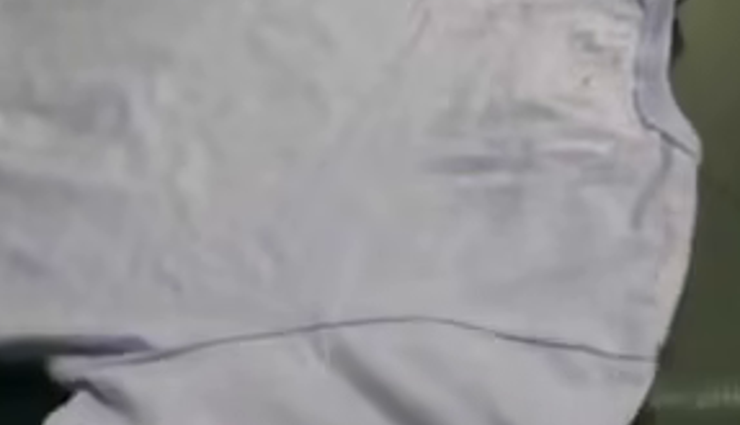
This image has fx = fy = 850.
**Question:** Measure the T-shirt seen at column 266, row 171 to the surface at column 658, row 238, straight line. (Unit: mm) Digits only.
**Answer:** 171

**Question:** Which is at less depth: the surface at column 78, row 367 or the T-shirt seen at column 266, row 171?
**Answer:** surface at column 78, row 367

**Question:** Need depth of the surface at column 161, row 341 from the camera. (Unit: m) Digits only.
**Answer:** 0.309

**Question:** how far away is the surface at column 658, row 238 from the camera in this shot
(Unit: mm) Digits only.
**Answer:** 318

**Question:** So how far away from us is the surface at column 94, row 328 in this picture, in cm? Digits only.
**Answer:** 32.0

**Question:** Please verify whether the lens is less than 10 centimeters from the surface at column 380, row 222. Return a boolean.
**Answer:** False

